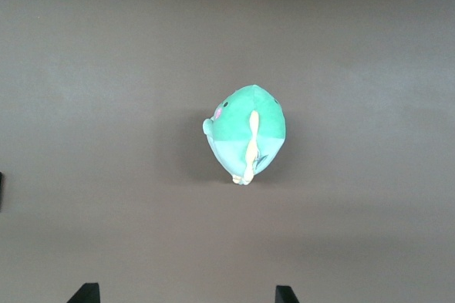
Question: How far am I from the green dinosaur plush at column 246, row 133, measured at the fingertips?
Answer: 26cm.

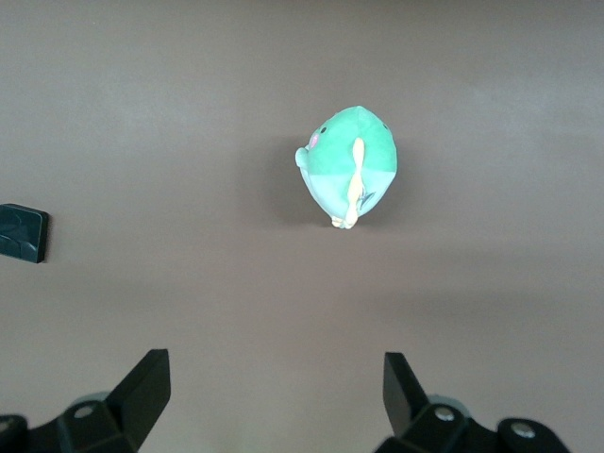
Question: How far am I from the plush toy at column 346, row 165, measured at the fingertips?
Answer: 26cm.

